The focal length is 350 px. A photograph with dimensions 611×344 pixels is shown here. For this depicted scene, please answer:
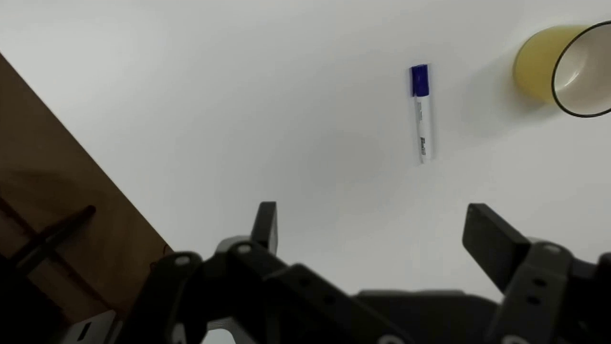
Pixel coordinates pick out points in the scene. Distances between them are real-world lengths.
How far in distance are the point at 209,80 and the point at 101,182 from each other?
3.572ft

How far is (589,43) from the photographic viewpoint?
1.348ft

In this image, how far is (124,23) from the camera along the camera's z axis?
41.8cm

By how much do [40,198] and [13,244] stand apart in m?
0.267

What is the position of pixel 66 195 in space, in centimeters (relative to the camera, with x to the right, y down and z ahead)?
(-92.1, 8.4, 133.7)

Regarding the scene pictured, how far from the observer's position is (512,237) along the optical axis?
12.6 centimetres

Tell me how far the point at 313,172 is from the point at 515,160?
285 millimetres

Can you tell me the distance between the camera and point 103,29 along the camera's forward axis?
420 mm

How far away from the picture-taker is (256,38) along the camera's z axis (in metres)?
0.426

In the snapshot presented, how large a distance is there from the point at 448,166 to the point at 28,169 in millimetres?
1462

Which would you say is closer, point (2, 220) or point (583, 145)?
point (583, 145)

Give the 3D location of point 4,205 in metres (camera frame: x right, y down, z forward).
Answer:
(-1.171, 0.124, 1.353)

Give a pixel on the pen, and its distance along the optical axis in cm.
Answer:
[422,113], 45.3 cm

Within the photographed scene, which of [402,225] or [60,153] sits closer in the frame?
[402,225]

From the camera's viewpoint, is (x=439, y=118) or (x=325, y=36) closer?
(x=325, y=36)

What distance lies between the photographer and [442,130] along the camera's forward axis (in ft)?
1.559

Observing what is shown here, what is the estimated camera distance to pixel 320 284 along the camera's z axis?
92 millimetres

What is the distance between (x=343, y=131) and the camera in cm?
47.5
